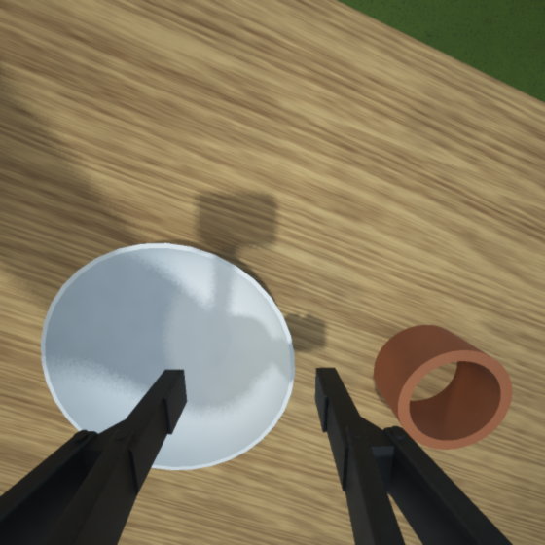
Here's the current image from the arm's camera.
Measure the spot at pixel 247,408 to the bowl at 170,327, straight line.
1) 4.7 cm
2) 10.3 cm
3) 15.3 cm
4) 7.0 cm
Answer: 2
camera to the bowl at 170,327 distance pls
1) 96.8 cm
2) 47.4 cm
3) 11.4 cm
4) 23.2 cm
Answer: 4
Along the viewing direction, how far away is the spot at pixel 358,60?
1) 10.9 cm
2) 34.0 cm
3) 6.1 cm
4) 19.2 cm
Answer: 4
